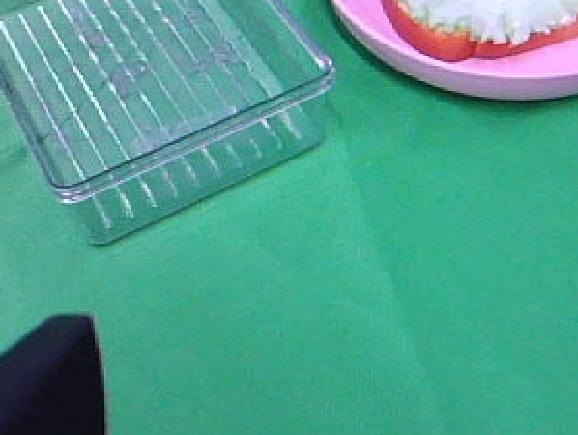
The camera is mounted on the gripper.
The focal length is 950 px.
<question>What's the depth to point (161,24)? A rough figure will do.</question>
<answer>I'd say 524 mm.</answer>
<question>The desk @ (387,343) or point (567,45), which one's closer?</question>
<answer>The desk @ (387,343) is nearer.</answer>
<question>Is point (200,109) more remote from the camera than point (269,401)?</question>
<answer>Yep</answer>
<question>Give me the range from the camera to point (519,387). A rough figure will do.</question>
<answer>Close to 384 mm.</answer>
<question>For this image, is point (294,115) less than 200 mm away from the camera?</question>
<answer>Nope</answer>
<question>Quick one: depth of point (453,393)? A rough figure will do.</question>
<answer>Around 385 mm.</answer>
